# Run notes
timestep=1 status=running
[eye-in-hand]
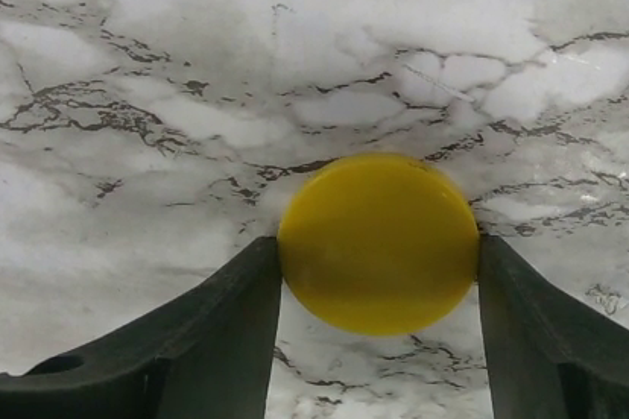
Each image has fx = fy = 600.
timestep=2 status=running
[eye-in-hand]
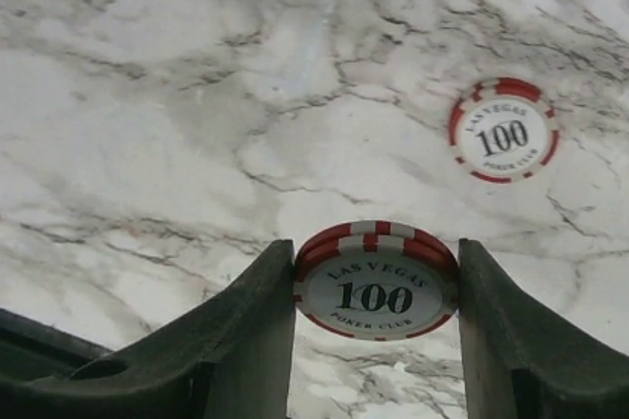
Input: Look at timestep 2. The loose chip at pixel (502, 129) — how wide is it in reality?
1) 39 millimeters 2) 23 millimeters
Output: 1) 39 millimeters
